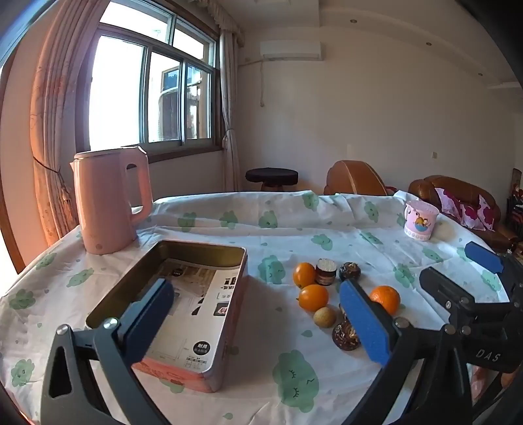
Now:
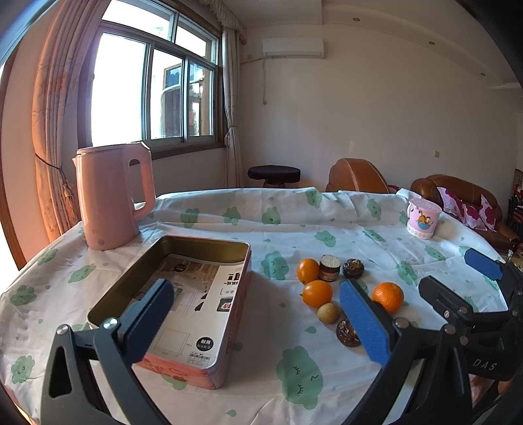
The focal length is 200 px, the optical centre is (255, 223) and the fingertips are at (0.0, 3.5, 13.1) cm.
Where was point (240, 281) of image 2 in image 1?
[236, 285]
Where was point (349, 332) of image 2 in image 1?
[345, 335]
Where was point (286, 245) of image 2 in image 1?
[283, 248]
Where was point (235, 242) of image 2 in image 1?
[231, 247]
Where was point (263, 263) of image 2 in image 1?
[259, 267]
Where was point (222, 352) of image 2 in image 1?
[218, 356]
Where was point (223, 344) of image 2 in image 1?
[219, 348]
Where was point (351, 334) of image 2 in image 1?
[347, 338]
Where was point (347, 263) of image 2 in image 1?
[344, 266]
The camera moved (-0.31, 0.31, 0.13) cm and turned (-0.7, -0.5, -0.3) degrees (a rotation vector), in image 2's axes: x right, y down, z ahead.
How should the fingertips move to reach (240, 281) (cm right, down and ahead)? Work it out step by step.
In image 1: (236, 285)
Lens distortion: small
With the camera's turn undone = (236, 285) rotated by (0.7, 0.5, 0.3) degrees = (238, 282)
Shift in x = 238 - 240 = -2 px, too small to triangulate
Depth by eye ≈ 21.7 cm
Right of the camera = (x - centre x) * depth / focal length = (240 - 255) * 21.7 / 200 = -1.6 cm
Down from the camera = (y - centre y) * depth / focal length = (281 - 223) * 21.7 / 200 = 6.3 cm
Offset = (right, down, depth) - fingertips = (-1.6, 6.3, 21.7) - (0.0, 3.5, 13.1) = (-1.6, 2.8, 8.6) cm
Would closing now pinch that exact spot? no
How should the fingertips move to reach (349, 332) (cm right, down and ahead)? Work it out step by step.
In image 1: (345, 335)
Lens distortion: too large to triangulate
Depth by eye ≈ 17.1 cm
Right of the camera ≈ 9.8 cm
Down from the camera ≈ 11.4 cm
Offset = (right, down, depth) - fingertips = (9.8, 11.4, 17.1) - (0.0, 3.5, 13.1) = (9.8, 7.9, 4.0) cm
Would closing now pinch that exact spot? no
